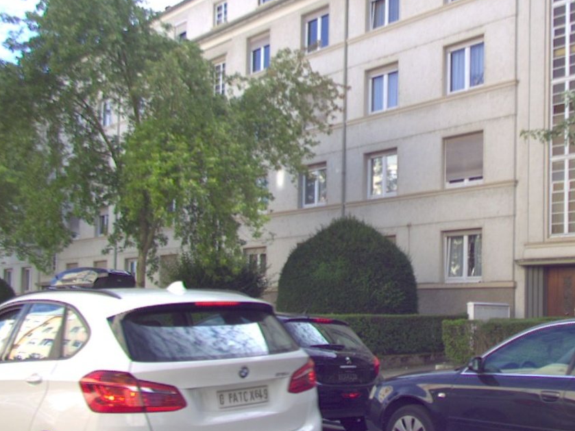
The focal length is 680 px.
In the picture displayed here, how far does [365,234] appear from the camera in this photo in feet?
59.6

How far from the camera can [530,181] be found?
1985 cm

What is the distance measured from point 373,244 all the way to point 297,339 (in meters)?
13.4

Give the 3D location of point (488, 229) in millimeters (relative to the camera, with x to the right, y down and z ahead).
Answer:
(6238, 386, 20597)

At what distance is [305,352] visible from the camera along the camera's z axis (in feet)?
13.7

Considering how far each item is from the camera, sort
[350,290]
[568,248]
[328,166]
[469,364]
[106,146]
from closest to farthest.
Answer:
[469,364], [350,290], [568,248], [106,146], [328,166]

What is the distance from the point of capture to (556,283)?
19230 millimetres

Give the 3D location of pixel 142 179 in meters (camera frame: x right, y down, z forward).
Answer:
(-3.31, -0.77, 16.69)

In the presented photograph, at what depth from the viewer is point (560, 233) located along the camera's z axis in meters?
19.2

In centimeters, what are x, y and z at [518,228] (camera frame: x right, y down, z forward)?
(694, 35, 1996)

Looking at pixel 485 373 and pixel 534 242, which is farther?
pixel 534 242

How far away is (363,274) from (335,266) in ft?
2.42

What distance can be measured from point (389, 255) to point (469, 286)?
14.1 ft

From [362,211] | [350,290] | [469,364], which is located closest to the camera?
[469,364]

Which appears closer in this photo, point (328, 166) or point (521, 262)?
point (521, 262)

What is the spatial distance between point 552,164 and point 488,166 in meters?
1.95

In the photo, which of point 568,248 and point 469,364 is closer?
point 469,364

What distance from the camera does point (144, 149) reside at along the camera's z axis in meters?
17.5

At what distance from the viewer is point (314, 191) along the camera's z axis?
90.9 ft

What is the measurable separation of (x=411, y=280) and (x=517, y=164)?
5.21 m

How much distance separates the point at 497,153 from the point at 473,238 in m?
2.72

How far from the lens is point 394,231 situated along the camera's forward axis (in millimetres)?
23557

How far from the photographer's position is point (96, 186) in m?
19.5
